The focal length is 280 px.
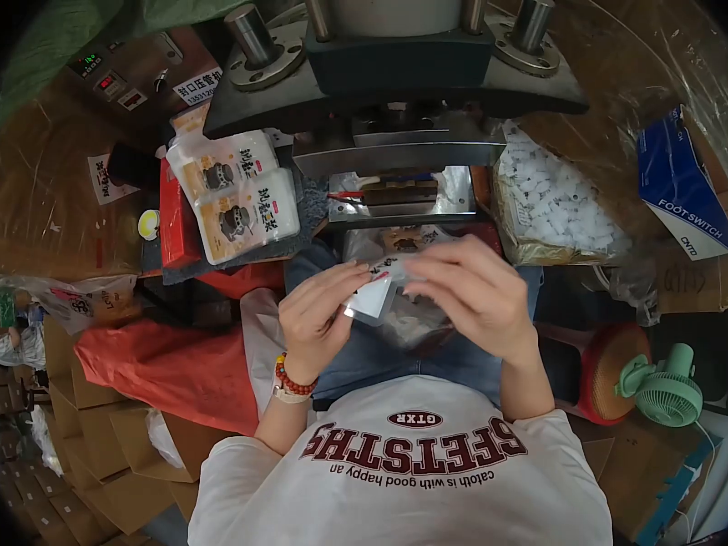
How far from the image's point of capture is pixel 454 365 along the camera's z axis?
513 mm

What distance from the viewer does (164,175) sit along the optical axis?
1.322 feet

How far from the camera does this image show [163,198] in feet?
1.313

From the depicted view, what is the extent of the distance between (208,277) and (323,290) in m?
0.517

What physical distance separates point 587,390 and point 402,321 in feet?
2.015

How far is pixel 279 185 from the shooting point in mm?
411

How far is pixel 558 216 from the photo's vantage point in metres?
0.330

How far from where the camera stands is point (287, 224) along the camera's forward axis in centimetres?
41.2

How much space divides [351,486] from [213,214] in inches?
16.77

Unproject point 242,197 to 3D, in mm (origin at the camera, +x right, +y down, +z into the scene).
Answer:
(-197, -123, 413)

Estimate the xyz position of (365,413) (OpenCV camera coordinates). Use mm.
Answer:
(1, 162, 295)

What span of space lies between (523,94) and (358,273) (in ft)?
0.683

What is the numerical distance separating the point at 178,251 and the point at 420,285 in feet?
1.268

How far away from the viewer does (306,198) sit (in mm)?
419

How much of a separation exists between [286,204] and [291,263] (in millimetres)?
187

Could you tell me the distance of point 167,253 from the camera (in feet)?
1.255

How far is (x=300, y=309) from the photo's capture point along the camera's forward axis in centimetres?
24.9

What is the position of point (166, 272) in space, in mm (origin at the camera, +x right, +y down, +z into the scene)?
(-377, -4, 437)
